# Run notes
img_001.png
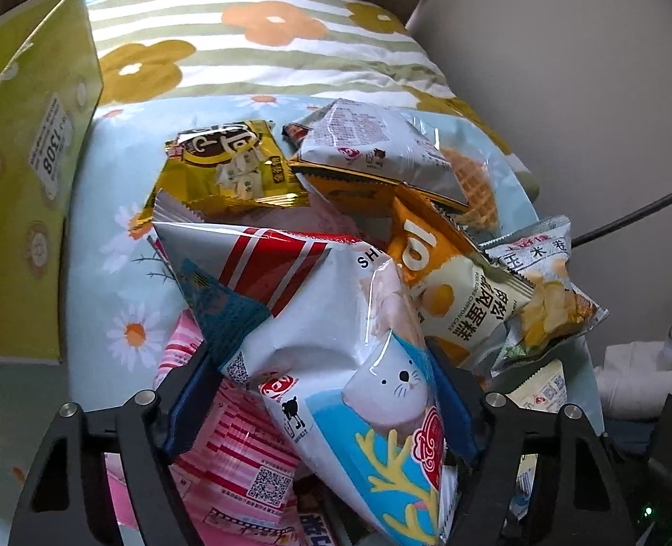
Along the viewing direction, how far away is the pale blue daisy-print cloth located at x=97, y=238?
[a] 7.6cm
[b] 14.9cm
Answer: b
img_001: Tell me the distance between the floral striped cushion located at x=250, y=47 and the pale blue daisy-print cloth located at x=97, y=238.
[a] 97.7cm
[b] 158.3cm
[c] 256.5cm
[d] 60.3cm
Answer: d
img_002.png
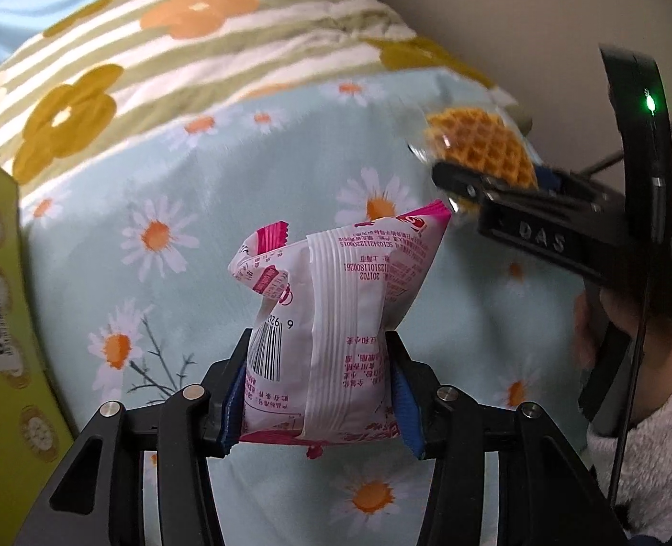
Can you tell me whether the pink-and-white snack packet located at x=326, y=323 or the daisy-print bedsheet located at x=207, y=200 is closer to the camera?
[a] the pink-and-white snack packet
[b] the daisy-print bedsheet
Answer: a
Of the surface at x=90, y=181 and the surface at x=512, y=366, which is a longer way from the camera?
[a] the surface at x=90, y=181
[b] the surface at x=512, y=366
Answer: b
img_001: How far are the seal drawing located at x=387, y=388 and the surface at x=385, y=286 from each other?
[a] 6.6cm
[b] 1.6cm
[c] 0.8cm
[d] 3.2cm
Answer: d
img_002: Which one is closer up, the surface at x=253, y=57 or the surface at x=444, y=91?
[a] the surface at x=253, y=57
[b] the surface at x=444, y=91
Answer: b
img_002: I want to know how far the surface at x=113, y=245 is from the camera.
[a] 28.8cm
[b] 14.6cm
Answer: b
